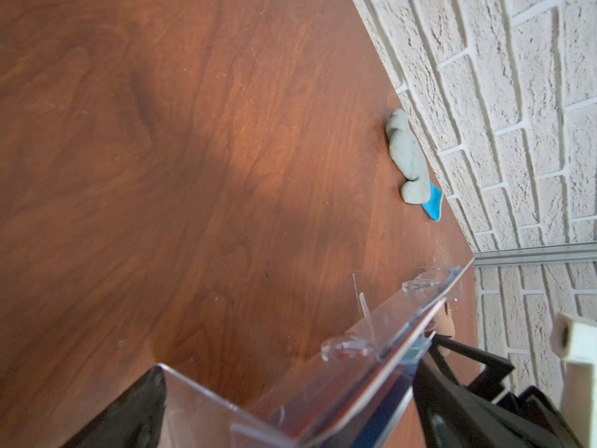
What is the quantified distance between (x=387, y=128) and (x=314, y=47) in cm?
16.4

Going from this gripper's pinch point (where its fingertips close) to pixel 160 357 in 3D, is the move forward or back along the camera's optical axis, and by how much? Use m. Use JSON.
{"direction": "forward", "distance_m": 0.033}

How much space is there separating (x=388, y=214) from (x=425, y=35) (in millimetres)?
274

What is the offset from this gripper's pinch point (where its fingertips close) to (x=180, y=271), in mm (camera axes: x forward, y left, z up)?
(48, 63, 28)

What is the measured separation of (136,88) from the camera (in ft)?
0.46

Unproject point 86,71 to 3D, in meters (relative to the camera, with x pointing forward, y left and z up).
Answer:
(0.123, 0.105, 0.071)

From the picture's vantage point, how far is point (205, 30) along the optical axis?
180 mm

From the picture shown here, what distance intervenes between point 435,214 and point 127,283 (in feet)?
1.72

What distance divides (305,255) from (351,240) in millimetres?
80

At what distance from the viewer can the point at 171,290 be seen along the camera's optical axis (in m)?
0.14

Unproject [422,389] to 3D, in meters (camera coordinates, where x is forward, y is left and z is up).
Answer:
(0.087, -0.043, -0.054)

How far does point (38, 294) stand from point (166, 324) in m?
0.05

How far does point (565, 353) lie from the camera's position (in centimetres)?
19.0

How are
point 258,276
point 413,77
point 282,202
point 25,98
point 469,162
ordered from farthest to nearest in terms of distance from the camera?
1. point 469,162
2. point 413,77
3. point 282,202
4. point 258,276
5. point 25,98

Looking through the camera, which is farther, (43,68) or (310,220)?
(310,220)

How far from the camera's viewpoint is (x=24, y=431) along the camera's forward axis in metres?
0.09

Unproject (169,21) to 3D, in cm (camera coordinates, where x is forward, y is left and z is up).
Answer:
(16.0, 8.2, 12.0)

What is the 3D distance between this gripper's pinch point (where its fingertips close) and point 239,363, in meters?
0.08

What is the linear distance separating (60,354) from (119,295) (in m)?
0.03

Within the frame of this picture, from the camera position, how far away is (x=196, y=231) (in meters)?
0.15

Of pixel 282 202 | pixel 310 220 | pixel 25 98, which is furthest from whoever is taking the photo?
pixel 310 220

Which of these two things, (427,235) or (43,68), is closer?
(43,68)

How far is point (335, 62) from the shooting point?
0.32m

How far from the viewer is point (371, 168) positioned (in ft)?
1.13

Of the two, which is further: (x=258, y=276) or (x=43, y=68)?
(x=258, y=276)

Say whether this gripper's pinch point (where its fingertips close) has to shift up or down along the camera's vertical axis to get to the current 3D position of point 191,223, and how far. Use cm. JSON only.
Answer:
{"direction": "up", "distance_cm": 5.4}

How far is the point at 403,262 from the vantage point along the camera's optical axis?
381 millimetres
